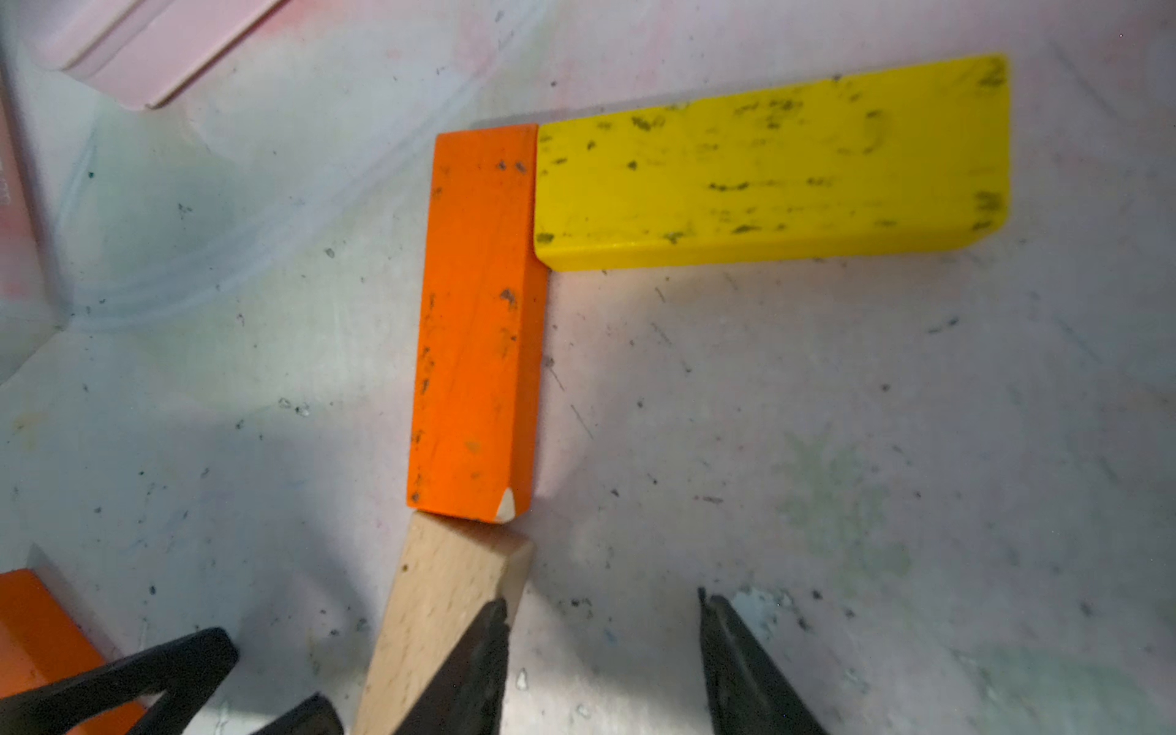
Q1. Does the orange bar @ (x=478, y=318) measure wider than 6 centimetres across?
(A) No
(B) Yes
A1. (A)

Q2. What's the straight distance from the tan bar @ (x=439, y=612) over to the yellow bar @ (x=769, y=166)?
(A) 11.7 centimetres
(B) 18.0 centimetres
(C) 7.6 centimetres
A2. (A)

